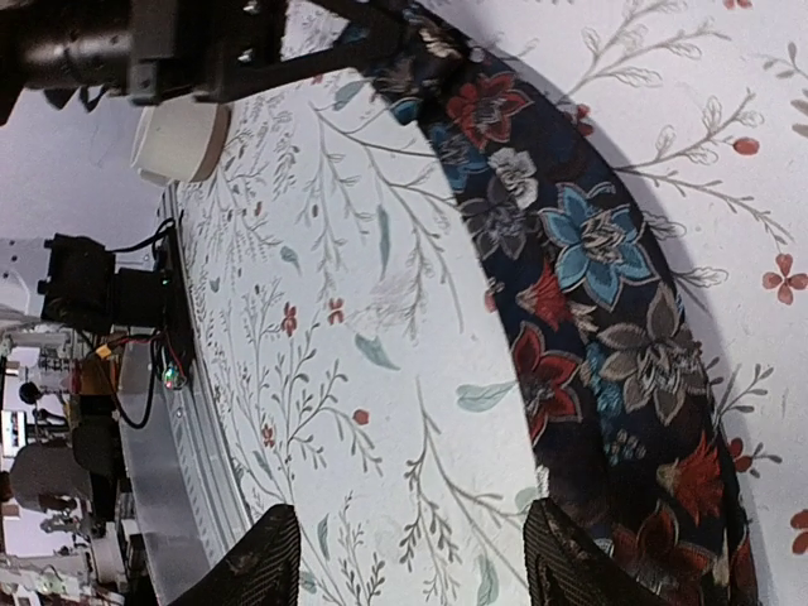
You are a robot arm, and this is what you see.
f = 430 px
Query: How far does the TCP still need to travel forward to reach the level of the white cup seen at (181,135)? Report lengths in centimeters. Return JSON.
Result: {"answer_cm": 31.4}
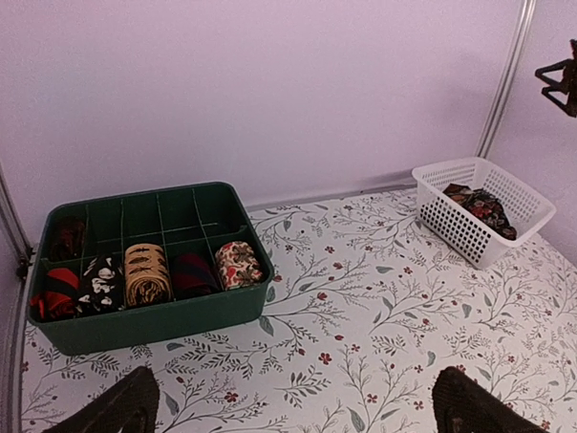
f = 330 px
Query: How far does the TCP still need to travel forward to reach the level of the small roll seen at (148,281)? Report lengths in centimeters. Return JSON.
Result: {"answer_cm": 23.0}
